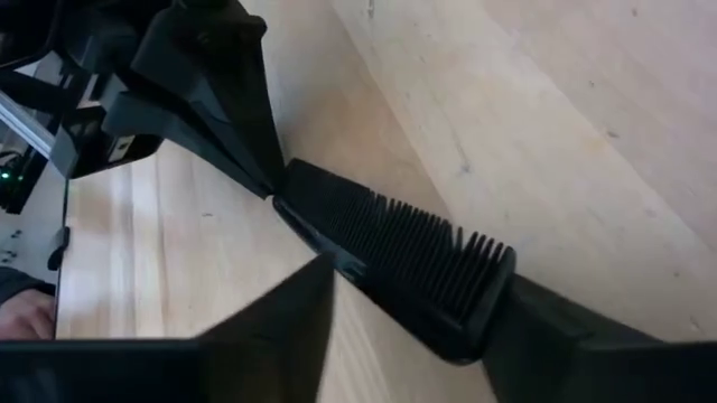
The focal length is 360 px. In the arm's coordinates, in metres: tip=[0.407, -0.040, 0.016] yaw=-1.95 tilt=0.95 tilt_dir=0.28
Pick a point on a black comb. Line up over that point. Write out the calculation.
Black comb: pixel (434, 278)
Where the gripper would land: (394, 266)
Gap right in the picture ≈ 0.014 m
Gap up in the picture ≈ -0.005 m
Picture right, in the arm's axes = (cos(yaw), sin(yaw)) = (cos(-1.95), sin(-1.95)) = (-0.370, -0.929)
Picture up, in the arm's axes = (-sin(yaw), cos(yaw)) = (0.929, -0.370)
Move = gap right × picture right + gap up × picture up = 0.014 × (-0.370, -0.929) + (-0.005) × (0.929, -0.370) = (-0.010, -0.011) m
Goal = tip + move = (0.407, -0.040) + (-0.010, -0.011) = (0.397, -0.051) m
Length of the move = √((-0.010)² + (-0.011)²) = 0.015 m
Already lined up (within 0.02 m)? 0.015 < 0.02, so yes
